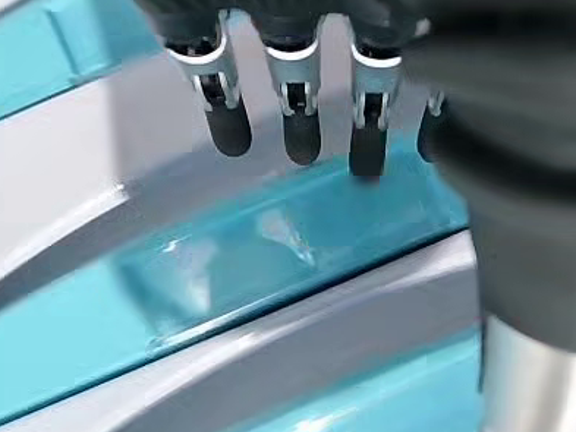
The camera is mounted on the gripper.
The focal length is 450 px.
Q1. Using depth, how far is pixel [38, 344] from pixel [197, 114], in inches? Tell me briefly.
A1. ~3.7 in

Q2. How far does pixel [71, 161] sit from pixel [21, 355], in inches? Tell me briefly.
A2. roughly 2.7 in

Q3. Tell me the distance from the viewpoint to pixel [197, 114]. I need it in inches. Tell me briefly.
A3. Close to 6.7 in.

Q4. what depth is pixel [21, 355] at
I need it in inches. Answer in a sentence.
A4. I'd estimate 5.9 in.

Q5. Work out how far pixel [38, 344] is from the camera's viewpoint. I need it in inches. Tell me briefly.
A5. About 5.9 in.

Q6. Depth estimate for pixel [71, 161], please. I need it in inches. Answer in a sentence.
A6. It's about 6.8 in away.

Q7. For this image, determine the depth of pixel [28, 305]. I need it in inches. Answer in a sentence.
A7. I'd estimate 6.1 in.

